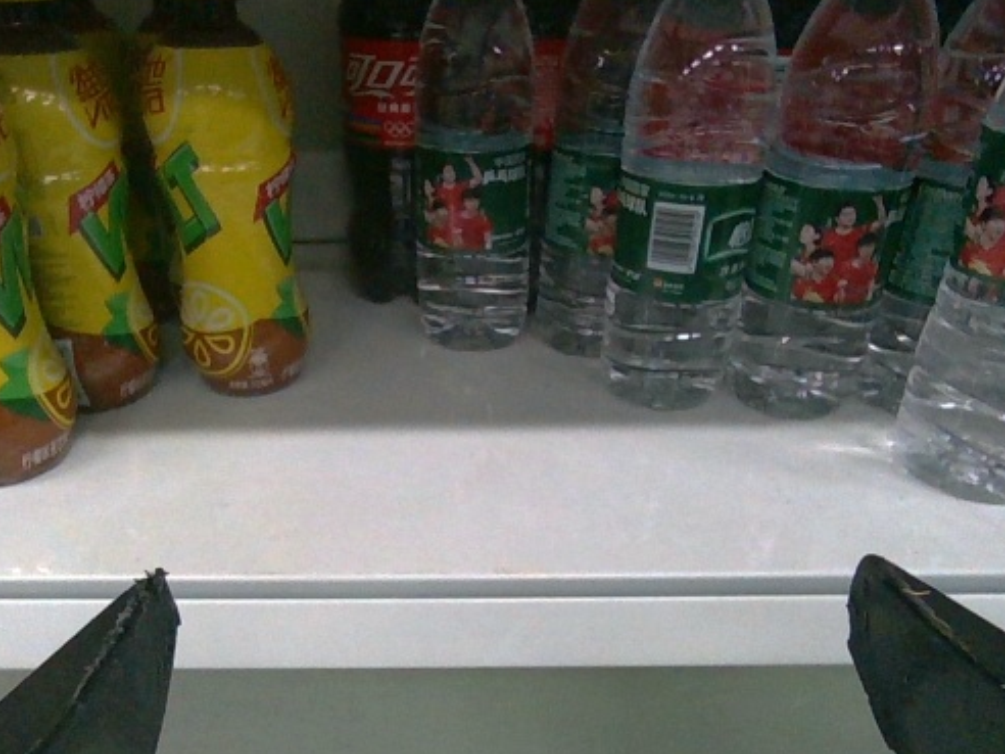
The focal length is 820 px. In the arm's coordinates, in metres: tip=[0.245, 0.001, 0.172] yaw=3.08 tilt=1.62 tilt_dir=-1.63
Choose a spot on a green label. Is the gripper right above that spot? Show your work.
Green label: pixel (685, 233)
Going straight down, the gripper lands: below the image
Offset right in the image ≈ 0.106 m
Offset up in the image ≈ 0.290 m
Image right, in the arm's axes = (cos(yaw), sin(yaw)) = (cos(3.08), sin(3.08)) = (-0.998, 0.062)
Image up, in the arm's axes = (-sin(yaw), cos(yaw)) = (-0.062, -0.998)
Move = offset right × image right + offset up × image up = 0.106 × (-0.998, 0.062) + 0.290 × (-0.062, -0.998) = (-0.124, -0.283) m
Target = tip + move = (0.245, 0.001) + (-0.124, -0.283) = (0.121, -0.282) m
Distance to move = √((-0.124)² + (-0.283)²) = 0.309 m
Lined up (within 0.02 m)? 0.309 ≥ 0.02, so no
